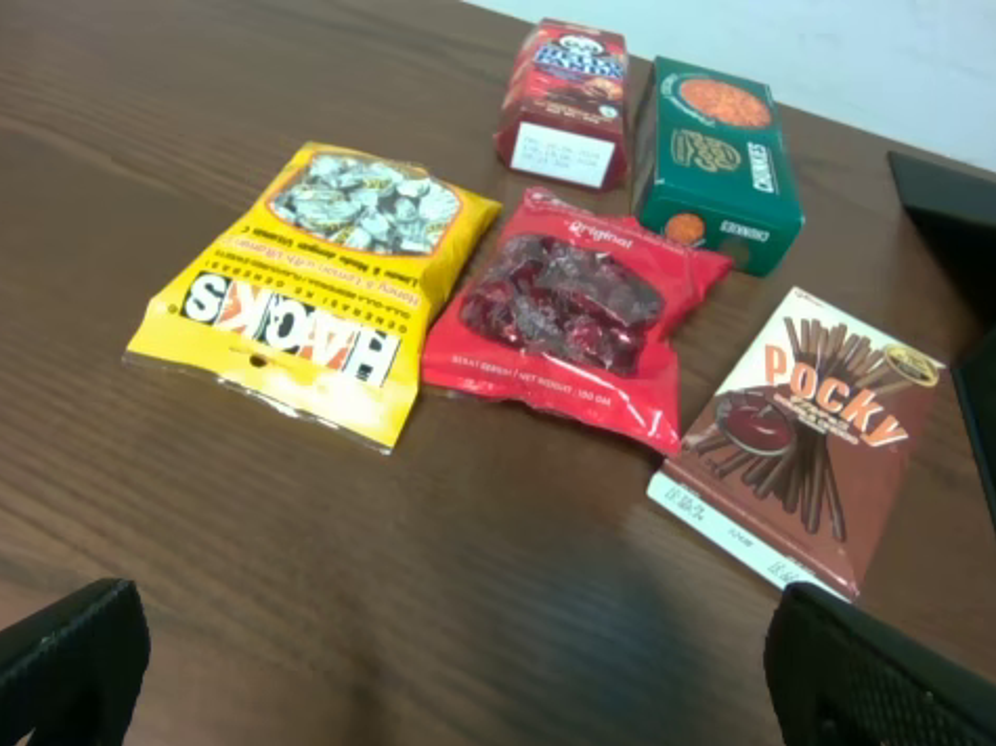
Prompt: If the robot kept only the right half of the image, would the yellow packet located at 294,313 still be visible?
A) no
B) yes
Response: A

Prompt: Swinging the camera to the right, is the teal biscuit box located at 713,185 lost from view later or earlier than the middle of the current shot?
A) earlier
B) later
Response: B

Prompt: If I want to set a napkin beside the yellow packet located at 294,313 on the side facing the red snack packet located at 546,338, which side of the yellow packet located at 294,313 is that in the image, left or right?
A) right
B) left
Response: A

